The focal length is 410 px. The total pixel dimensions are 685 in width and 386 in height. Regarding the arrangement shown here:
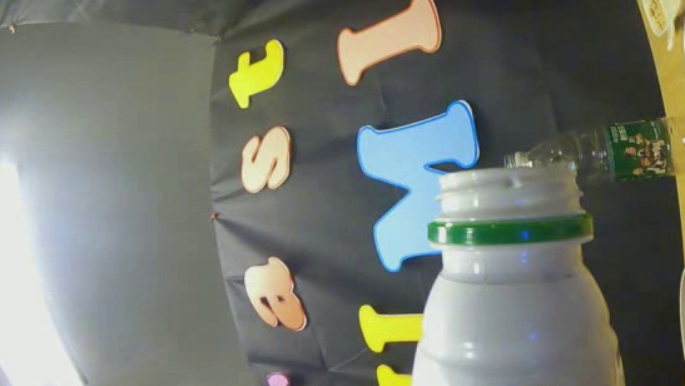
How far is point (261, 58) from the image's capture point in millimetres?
1257

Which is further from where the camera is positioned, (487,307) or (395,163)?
(395,163)

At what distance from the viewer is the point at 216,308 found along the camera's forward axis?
1572mm

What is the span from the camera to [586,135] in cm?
32.2

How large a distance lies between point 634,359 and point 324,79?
1042 millimetres

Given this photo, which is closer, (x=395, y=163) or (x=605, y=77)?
(x=605, y=77)

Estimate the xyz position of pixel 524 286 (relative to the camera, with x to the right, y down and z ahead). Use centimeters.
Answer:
(3.9, 2.4, 8.1)

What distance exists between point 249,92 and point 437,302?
1.299 meters

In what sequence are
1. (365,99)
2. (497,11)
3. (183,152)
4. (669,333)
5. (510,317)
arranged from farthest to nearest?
(183,152) → (365,99) → (497,11) → (669,333) → (510,317)

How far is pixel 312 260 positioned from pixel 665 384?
2.961 ft

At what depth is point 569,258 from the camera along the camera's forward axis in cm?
8.1

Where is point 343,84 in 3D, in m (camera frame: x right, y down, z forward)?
(-0.016, -0.309, 1.027)

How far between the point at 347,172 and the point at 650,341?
79.7 centimetres

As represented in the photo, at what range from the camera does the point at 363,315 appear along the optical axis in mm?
981

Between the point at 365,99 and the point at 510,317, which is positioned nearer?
the point at 510,317

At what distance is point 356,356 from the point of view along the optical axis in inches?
39.46

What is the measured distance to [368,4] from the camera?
0.976 metres

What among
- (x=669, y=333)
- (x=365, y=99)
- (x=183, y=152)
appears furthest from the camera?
(x=183, y=152)

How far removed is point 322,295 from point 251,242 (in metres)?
0.335

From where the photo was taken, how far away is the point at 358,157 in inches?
38.89

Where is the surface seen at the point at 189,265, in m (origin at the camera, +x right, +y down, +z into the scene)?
(-0.633, 0.284, 1.540)

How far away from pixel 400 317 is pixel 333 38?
828mm

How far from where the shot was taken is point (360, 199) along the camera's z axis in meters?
0.985
